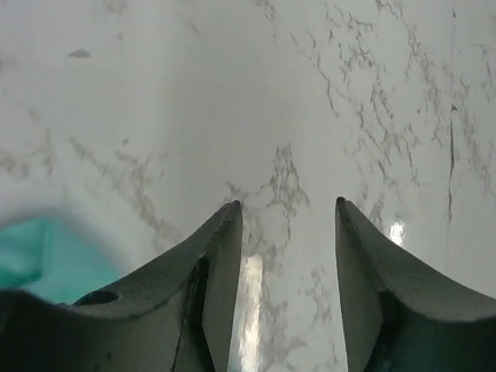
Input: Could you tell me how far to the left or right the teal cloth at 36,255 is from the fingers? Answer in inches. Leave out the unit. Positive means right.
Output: -5.7
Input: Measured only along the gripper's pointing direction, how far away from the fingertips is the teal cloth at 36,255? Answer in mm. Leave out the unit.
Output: 39
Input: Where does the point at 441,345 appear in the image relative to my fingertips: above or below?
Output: below
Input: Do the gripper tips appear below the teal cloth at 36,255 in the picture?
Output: no
